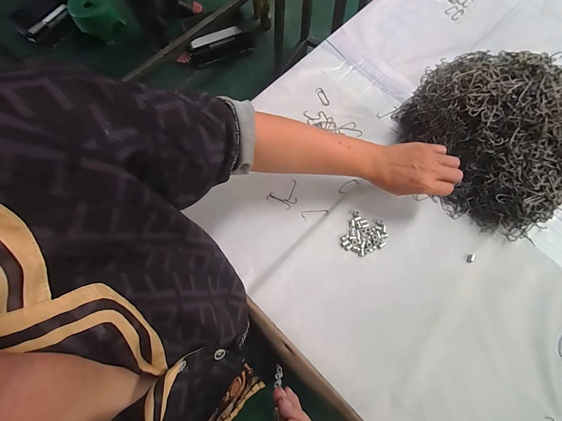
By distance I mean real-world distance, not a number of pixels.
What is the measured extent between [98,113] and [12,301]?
117mm

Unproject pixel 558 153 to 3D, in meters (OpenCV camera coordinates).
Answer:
(0.388, -0.079, 0.382)

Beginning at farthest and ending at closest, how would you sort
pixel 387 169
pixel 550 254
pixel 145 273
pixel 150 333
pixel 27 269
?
pixel 550 254
pixel 387 169
pixel 145 273
pixel 150 333
pixel 27 269

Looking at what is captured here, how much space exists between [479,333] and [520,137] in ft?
0.939

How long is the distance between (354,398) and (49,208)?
16.94 inches

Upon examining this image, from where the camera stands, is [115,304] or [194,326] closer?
[115,304]

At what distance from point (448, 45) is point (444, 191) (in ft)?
1.250

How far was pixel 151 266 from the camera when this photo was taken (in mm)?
249

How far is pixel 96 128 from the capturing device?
176 mm

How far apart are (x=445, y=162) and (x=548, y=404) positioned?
1.191 feet

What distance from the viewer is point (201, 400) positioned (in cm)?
31.7

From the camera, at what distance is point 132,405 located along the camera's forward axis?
0.780ft

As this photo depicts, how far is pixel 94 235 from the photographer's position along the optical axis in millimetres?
180

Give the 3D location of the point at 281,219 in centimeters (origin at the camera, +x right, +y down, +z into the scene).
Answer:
(0.0, 1.5, 46.1)

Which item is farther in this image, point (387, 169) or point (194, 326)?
point (387, 169)

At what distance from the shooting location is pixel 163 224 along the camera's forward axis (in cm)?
24.0

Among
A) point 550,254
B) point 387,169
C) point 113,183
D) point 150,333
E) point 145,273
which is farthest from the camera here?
point 550,254

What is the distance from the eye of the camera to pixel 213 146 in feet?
0.915

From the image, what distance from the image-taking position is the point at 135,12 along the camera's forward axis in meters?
1.377

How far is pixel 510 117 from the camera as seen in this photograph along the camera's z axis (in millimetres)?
364

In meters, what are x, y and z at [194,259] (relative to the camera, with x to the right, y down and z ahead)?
(-0.096, 0.055, 0.304)

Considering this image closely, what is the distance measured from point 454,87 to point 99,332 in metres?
0.491

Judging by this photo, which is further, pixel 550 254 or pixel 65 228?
pixel 550 254
